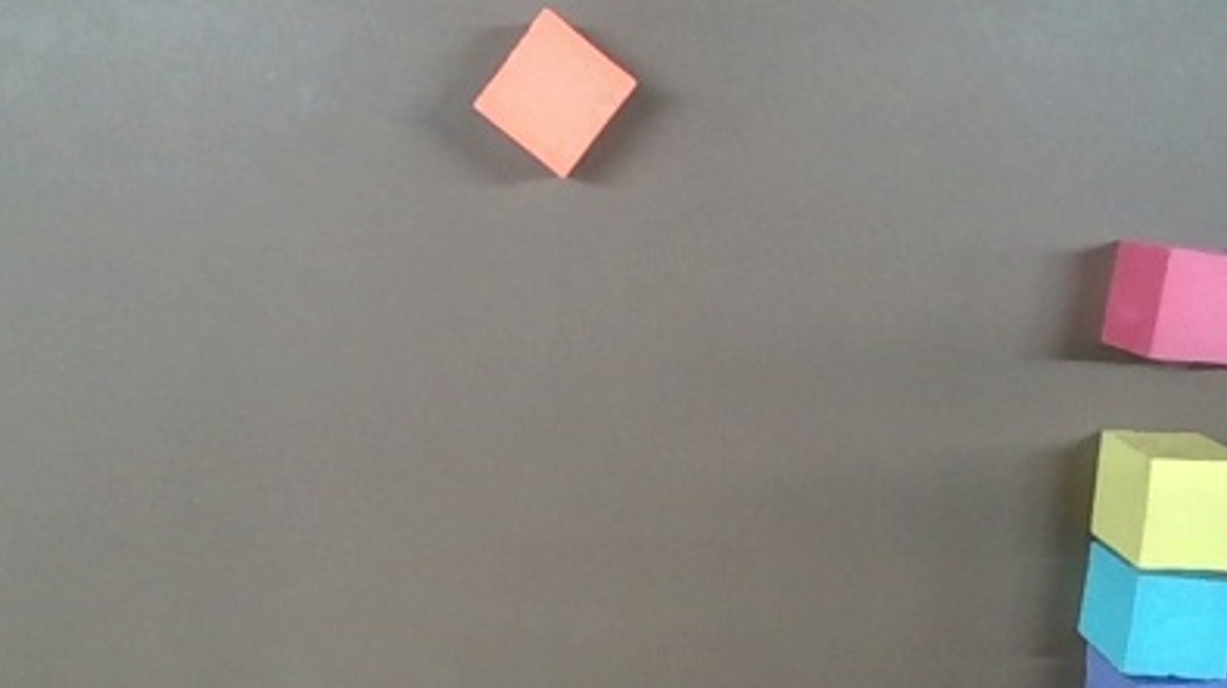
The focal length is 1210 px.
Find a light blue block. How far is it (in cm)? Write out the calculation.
Location: (1156, 621)
Edge pixels: (1146, 675), (1168, 571)
Size in the image = √((1168 − 1146)² + (675 − 571)²) = 106 px
Actual size ≈ 6.1 cm
Depth = focal length × actual size / size in the image = 1210 × 6.1 / 106 = 69.6 cm
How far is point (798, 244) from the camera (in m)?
0.69
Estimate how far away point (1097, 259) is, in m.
0.69
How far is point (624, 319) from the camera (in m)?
0.69
